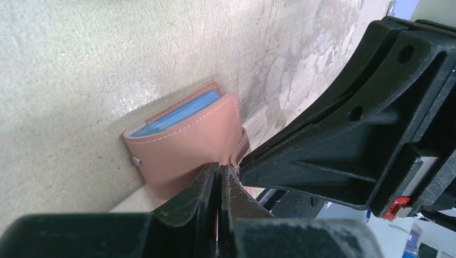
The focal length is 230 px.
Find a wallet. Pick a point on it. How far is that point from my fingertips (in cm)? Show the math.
Where the fingertips would meet: pixel (219, 169), depth ~ 14.8 cm
Wallet: pixel (192, 135), depth ~ 13.4 cm
Ahead = object depth - fingertip depth = 13.4 - 14.8 = -1.4 cm
Right of the fingertips ~ -1.5 cm
Down from the fingertips ~ -2.2 cm
Straight-line distance = sqrt(ahead**2 + right**2 + down**2) = sqrt((-1.4)**2 + (-1.5)**2 + (-2.2)**2) = 3.0 cm
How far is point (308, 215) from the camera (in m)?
0.36
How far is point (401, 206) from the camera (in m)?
0.13
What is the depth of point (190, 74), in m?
0.15
